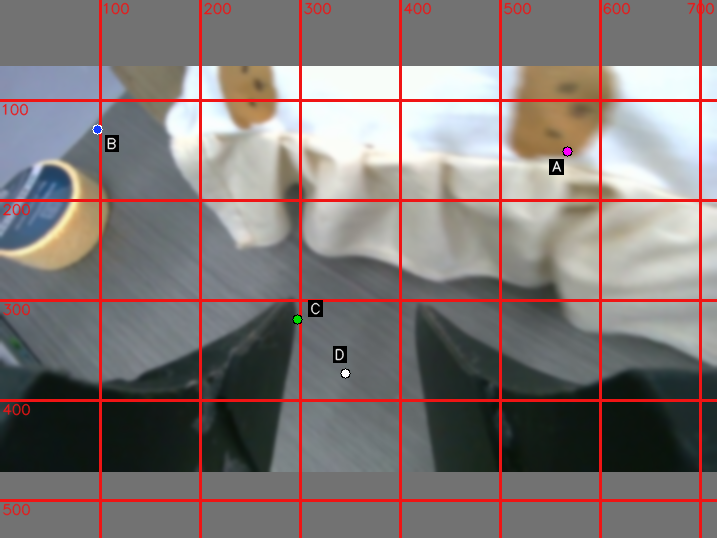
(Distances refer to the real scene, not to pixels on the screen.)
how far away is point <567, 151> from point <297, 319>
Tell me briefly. Around 22.7 cm, point to point.
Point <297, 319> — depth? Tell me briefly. 30.2 cm.
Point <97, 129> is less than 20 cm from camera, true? No
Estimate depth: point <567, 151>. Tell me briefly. Depth: 13.6 cm.
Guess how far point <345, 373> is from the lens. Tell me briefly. Depth: 27.9 cm.
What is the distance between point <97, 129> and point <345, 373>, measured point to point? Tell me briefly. About 41.6 cm, straight-line.
